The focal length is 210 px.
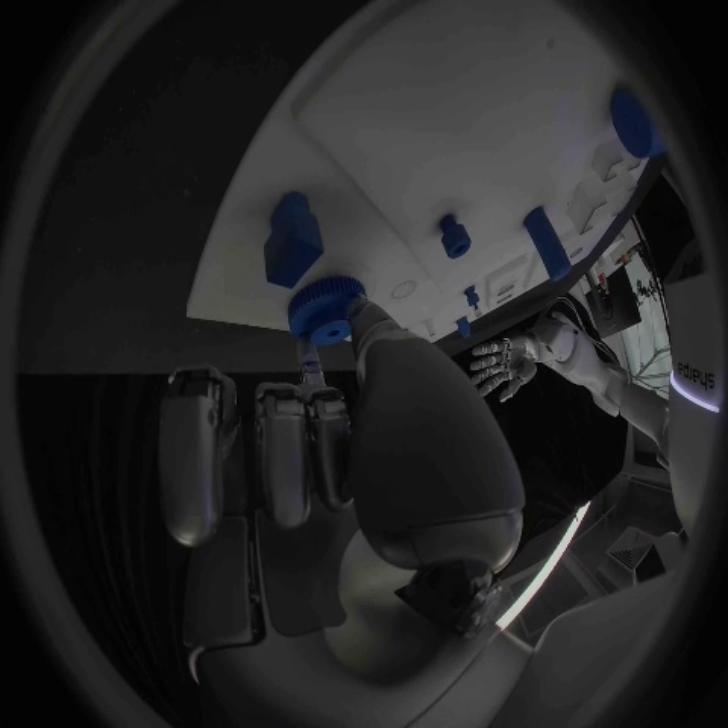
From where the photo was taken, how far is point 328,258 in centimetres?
10.9

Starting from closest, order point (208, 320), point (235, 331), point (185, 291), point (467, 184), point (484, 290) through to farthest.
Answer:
point (467, 184) < point (185, 291) < point (208, 320) < point (235, 331) < point (484, 290)

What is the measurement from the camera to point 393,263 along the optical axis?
13.0 cm

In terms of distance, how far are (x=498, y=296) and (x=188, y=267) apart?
0.319 m

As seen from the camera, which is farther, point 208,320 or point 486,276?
point 486,276

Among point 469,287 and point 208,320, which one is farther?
point 469,287

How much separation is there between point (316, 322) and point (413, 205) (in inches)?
3.57

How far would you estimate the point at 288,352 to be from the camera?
217mm

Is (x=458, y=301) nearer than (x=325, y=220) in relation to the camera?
No

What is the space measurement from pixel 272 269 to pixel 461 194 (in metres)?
0.085

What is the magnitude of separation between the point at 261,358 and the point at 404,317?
0.162 meters

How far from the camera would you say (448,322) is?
0.978 ft

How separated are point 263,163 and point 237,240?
0.108ft

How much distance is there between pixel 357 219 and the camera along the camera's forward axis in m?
0.090

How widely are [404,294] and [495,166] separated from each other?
0.119 meters

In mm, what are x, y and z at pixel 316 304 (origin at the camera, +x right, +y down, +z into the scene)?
(-28, -30, 126)

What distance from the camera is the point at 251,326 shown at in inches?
5.77

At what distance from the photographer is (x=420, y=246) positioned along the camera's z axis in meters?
0.099

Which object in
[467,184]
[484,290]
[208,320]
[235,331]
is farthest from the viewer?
[484,290]

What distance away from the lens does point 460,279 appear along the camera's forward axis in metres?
0.178

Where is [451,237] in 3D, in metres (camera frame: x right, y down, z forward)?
(0.042, -0.047, 0.082)

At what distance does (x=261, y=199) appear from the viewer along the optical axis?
65 millimetres

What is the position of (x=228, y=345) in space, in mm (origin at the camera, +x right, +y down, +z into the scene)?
(-116, -13, 157)
